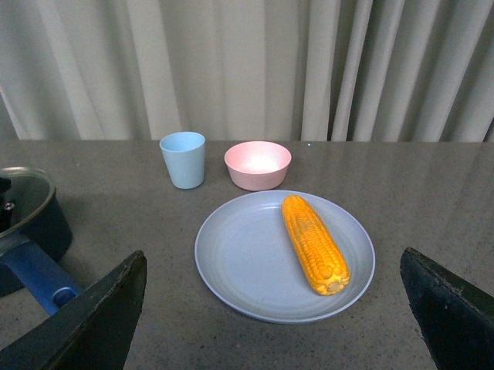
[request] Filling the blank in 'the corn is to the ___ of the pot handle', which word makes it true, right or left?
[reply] right
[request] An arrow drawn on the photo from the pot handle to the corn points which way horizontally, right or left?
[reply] right
